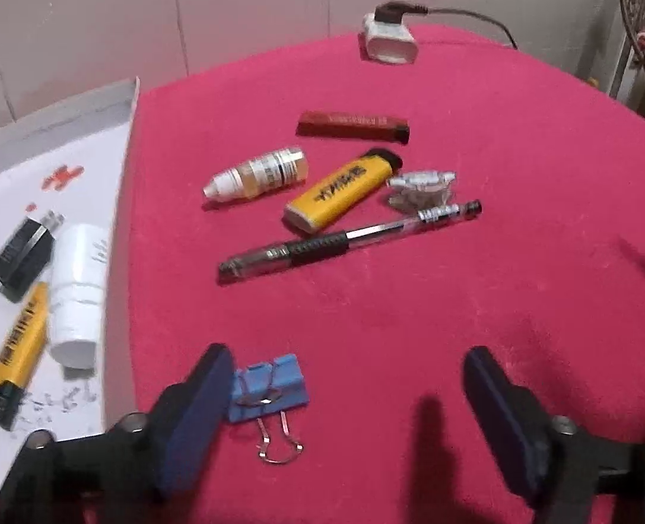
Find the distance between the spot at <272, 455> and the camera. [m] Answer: 0.120 metres
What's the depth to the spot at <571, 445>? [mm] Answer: 59 millimetres
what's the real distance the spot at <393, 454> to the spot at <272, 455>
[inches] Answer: 1.7 inches
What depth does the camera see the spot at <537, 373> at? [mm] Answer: 135 millimetres
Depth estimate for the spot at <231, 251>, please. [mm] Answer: 183 millimetres
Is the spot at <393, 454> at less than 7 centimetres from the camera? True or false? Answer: false
